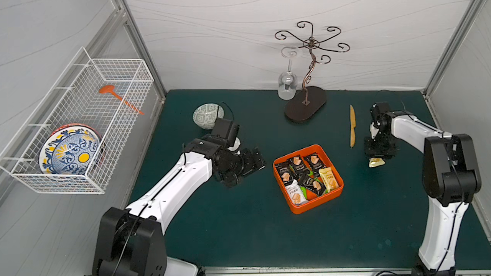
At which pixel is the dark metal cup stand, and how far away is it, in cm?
(308, 99), 116.6 cm
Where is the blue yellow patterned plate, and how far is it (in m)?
(70, 149), 0.632 m
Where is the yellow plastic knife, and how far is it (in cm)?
(353, 117), 114.4 cm
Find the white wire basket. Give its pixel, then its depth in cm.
(74, 140), 63.4 cm
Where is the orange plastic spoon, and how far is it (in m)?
(106, 89), 0.793 m
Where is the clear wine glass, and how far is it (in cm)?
(288, 83), 97.2 cm
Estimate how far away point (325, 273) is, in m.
0.787
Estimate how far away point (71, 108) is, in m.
0.701
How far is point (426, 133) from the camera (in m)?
0.632
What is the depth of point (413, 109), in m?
1.182
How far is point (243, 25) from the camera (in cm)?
100.5
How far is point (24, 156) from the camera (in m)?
0.570
